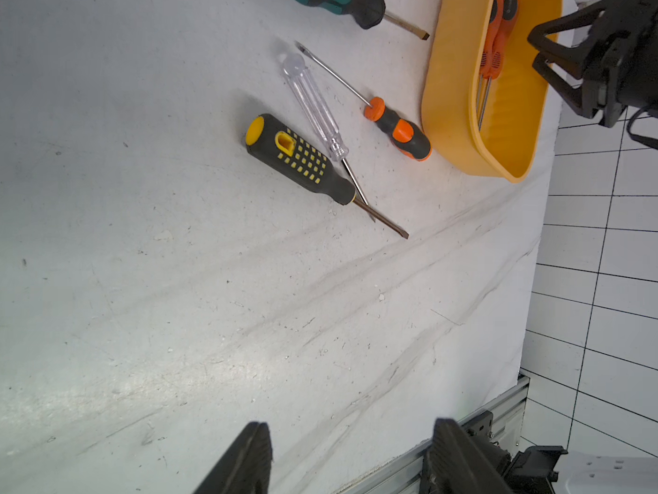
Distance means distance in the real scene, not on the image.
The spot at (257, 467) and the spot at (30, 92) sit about 7.0 inches from each other.
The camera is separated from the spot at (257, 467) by 3.3 inches.
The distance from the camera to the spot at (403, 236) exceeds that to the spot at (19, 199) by 7.2 inches.
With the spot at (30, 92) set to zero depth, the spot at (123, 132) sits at 0.9 inches.
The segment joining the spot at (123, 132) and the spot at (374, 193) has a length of 7.8 inches.
